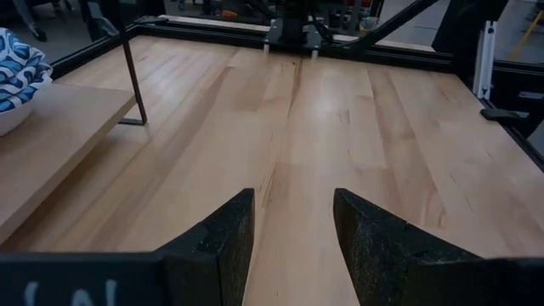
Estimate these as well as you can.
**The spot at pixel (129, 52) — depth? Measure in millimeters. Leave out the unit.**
310

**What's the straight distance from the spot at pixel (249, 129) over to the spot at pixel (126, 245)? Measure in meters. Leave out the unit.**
0.204

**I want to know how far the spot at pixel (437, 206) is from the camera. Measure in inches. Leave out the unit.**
11.5

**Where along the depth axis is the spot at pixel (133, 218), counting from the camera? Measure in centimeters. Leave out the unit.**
25.3

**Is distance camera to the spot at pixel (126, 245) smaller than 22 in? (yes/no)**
Yes.

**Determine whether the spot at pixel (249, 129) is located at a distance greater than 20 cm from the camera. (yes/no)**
Yes.

